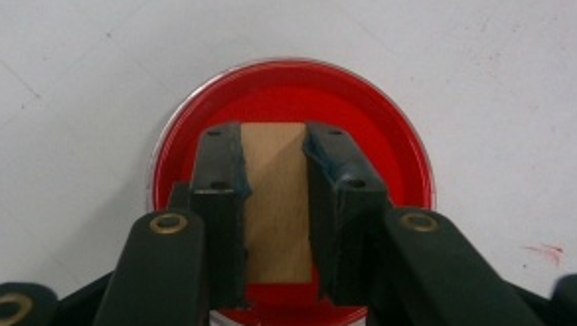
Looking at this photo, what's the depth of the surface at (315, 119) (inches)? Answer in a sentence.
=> I'd estimate 4.9 inches.
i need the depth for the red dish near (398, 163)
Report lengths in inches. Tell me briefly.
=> Around 4.9 inches.
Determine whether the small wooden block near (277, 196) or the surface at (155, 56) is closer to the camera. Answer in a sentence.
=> The small wooden block near (277, 196) sits closer.
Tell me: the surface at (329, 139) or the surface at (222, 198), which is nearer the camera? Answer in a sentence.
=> That would be the surface at (222, 198).
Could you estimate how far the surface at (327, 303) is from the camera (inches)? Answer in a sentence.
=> It's about 4.4 inches away.
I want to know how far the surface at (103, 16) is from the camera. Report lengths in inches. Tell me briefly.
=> 5.5 inches.
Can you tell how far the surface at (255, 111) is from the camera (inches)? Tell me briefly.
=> 4.8 inches.
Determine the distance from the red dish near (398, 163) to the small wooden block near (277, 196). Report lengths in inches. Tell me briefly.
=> Around 1.7 inches.
